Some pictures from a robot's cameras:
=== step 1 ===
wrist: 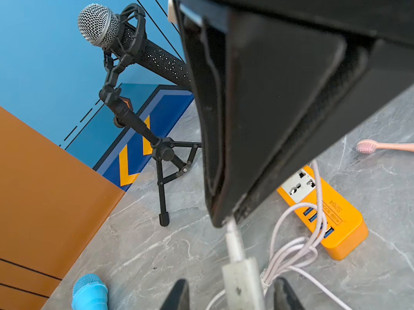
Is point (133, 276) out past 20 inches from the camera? no
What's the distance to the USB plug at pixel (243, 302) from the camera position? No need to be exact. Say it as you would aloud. three inches
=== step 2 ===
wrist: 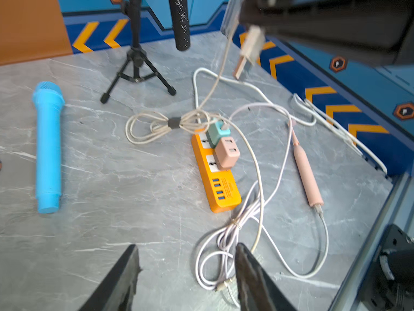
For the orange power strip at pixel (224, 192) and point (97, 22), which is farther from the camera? point (97, 22)
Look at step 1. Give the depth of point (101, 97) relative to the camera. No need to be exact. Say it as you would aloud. fifteen inches
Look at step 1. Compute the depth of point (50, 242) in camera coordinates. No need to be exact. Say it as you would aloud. twenty-two inches
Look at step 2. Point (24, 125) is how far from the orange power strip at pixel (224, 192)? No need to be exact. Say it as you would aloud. fifteen inches
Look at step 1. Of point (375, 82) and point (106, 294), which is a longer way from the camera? point (106, 294)
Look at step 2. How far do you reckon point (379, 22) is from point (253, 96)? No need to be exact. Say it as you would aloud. twenty inches
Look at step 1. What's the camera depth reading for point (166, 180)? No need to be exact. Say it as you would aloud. eighteen inches
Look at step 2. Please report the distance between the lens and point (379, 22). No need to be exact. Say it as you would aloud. three inches
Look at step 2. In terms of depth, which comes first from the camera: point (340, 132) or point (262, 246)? point (262, 246)
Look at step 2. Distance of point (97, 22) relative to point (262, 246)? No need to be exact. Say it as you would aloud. twenty-four inches
